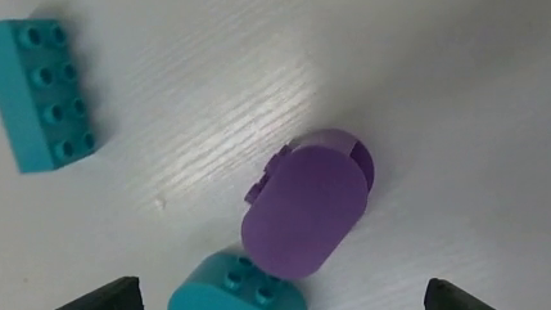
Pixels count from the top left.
Project the fingertip-to-teal plastic brick seen at [26, 54] vector onto the approach axis: how long is it? I need it in centimeters.
10.8 centimetres
Determine the left-right offset of the teal plastic brick seen at [26, 54] from the fingertips. I need it in centimeters.
11.0 centimetres to the left
